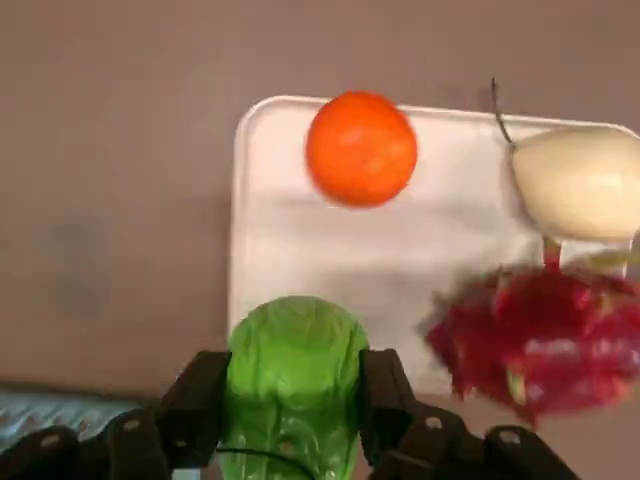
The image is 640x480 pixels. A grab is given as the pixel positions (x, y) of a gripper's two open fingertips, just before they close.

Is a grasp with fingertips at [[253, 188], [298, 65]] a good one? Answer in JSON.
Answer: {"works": false, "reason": "misses"}

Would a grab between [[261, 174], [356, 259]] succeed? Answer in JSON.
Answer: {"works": false, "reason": "misses"}

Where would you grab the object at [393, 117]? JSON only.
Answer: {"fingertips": [[321, 92], [393, 211]]}

